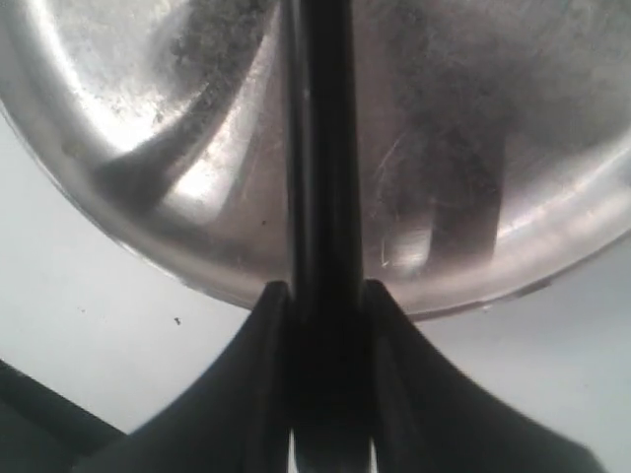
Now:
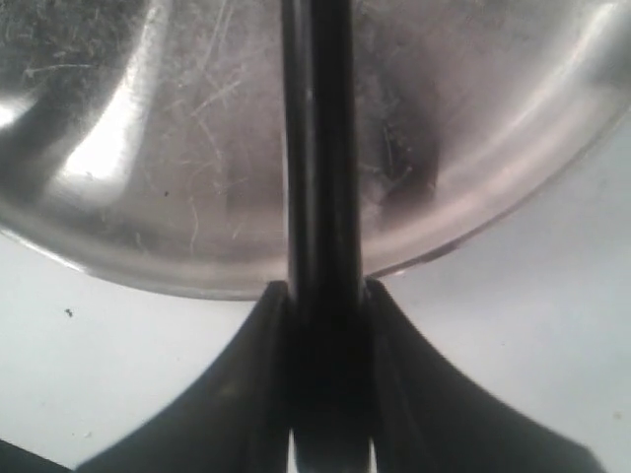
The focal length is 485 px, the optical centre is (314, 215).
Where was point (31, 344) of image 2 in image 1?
[145, 346]
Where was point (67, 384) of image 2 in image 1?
[173, 384]
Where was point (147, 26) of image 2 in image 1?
[255, 79]
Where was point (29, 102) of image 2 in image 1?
[156, 143]
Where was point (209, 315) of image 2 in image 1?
hidden
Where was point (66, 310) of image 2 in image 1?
[175, 319]
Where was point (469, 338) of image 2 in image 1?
[551, 378]
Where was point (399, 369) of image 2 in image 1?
on the gripper
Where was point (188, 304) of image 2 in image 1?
hidden
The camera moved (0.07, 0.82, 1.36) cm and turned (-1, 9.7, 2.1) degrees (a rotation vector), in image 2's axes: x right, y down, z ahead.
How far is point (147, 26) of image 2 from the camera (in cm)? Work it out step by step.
Same point in image 1: (255, 79)
Lens distortion: small
With the camera's turn undone = (255, 79) rotated by (1, -9.7, -2.1) degrees = (163, 68)
Shift in y = 68 - 26 = 42 px
Pixels from centre = 68 - 215 = -147 px
Depth = (focal length × move down - pixels from centre × move ahead) / shift = (485 × 0.82 - (-147) × 1.36) / 42 = (397.7 - (-199.92)) / 42 = 597.62 / 42 = 14.2 cm
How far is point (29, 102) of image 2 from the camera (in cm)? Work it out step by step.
Same point in image 1: (156, 143)
Lens distortion: small
With the camera's turn undone = (156, 143) rotated by (1, -9.7, -2.1) degrees = (55, 136)
Shift in y = 136 - 102 = 34 px
Pixels from centre = 136 - 215 = -79 px
Depth = (focal length × move down - pixels from centre × move ahead) / shift = (485 × 0.82 - (-79) × 1.36) / 34 = (397.7 - (-107.44)) / 34 = 505.14 / 34 = 14.9 cm
